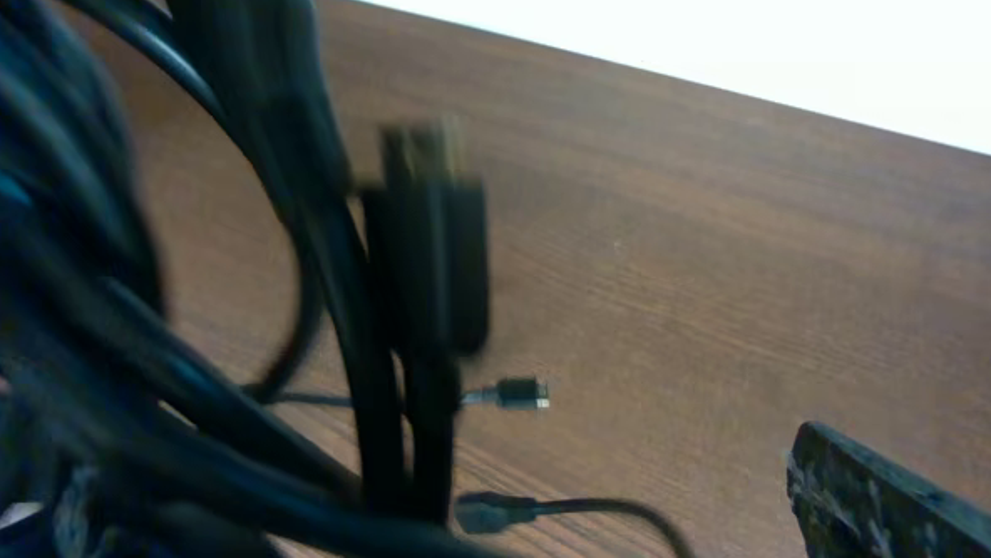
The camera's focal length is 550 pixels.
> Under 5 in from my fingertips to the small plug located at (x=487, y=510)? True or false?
False
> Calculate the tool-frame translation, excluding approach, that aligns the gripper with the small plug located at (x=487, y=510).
1.1 in to the left / 9.2 in down
